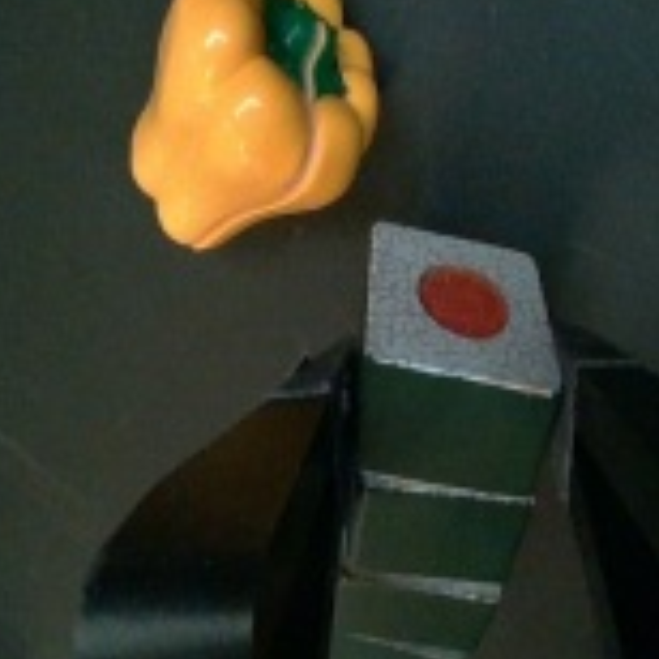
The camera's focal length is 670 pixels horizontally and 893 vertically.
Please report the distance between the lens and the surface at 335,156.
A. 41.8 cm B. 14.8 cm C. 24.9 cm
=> B
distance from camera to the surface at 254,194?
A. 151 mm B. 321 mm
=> A
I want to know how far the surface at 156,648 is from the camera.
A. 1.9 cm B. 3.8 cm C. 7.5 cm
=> C
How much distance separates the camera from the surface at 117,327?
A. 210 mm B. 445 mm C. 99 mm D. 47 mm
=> A
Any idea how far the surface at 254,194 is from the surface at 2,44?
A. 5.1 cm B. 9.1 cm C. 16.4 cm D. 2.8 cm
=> B
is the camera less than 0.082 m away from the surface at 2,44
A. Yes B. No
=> B
